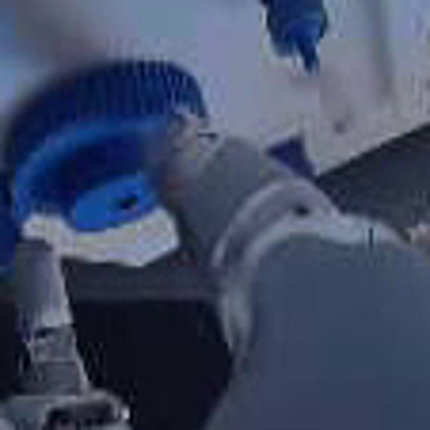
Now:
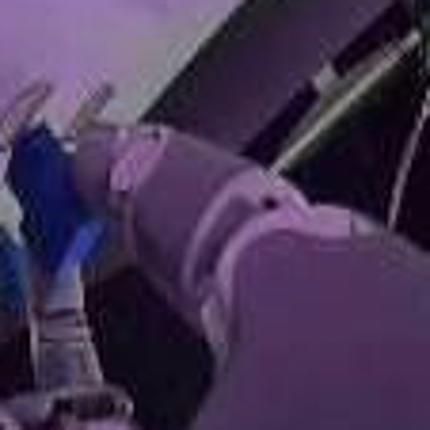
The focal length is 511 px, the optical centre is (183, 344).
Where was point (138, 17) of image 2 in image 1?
out of view
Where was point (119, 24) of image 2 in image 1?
out of view
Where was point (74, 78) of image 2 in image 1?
out of view
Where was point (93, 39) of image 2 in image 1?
out of view
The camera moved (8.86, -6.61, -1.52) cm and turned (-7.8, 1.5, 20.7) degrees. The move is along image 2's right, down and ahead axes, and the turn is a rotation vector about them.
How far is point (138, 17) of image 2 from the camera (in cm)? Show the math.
Match in image 1: out of view, so can't triangulate
Depth ≈ 14.1 cm
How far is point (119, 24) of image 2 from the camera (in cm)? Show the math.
Match in image 1: out of view, so can't triangulate
Depth ≈ 13.7 cm
